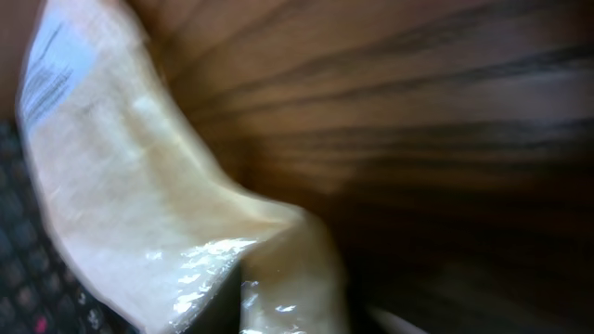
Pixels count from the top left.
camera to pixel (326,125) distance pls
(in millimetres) 82 mm
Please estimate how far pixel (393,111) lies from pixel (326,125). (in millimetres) 20 mm
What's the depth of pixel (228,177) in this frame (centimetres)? 12.5 cm
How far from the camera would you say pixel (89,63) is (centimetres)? 13.6 cm
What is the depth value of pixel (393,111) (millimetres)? 67 mm
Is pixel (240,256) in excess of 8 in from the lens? no
